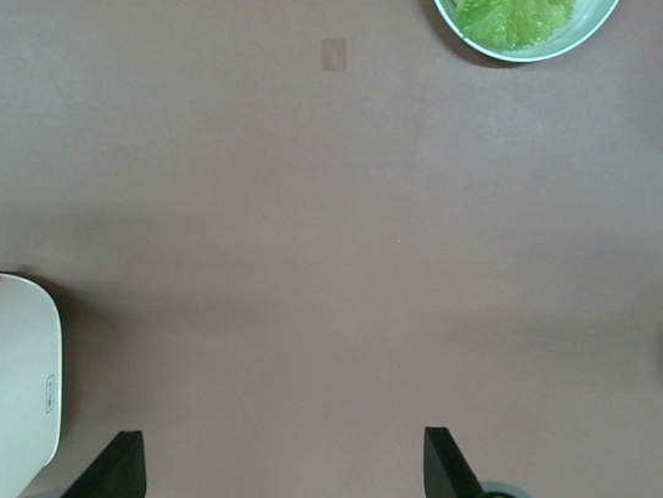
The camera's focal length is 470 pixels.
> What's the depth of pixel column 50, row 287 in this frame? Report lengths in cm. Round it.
49 centimeters
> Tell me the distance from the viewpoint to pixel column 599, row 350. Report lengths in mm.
554 millimeters
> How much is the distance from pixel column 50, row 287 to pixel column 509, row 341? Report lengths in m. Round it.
0.51 meters
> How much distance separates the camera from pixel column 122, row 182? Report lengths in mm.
474 millimeters
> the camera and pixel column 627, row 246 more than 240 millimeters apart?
Yep
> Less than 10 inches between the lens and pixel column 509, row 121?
Nope
